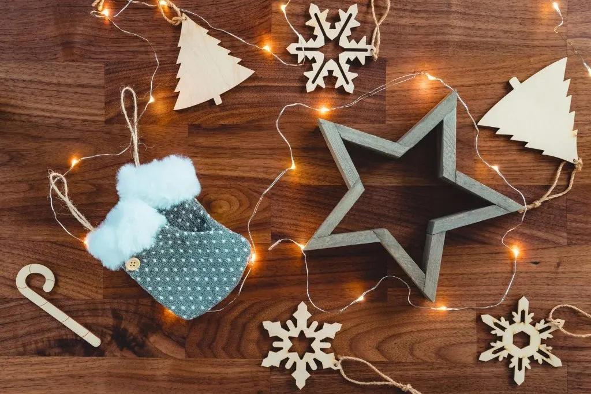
The stocking cuff at (159, 182) sits 0.438 meters from the camera.
The estimated distance from the large wooden christmas tree cutout at (538, 113) to the stocking cuff at (159, 182) is 0.325 meters.
The wooden snowflake ornament at (527, 349) appears at a camera distance of 0.481 meters.
